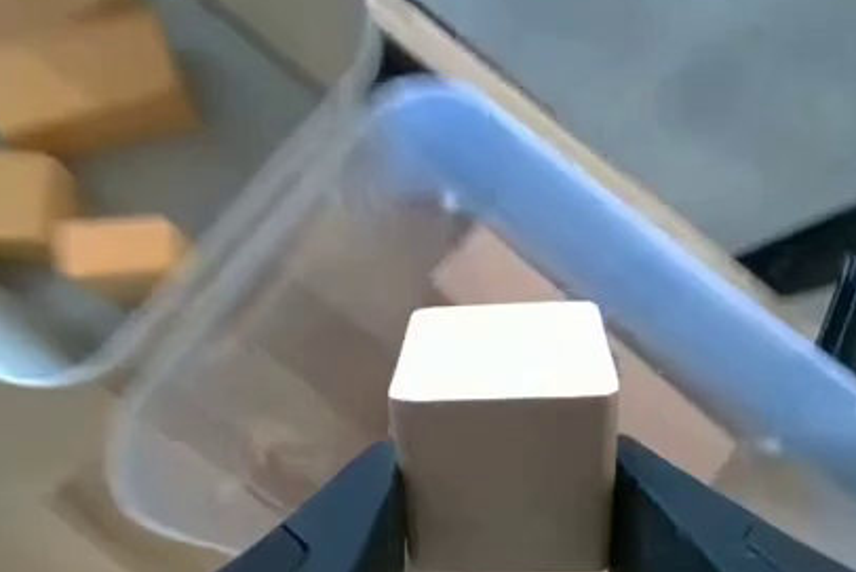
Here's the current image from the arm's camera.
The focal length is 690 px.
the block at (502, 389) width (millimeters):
28
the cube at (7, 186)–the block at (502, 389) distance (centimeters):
20
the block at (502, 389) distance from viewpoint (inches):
3
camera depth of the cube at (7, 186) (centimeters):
22
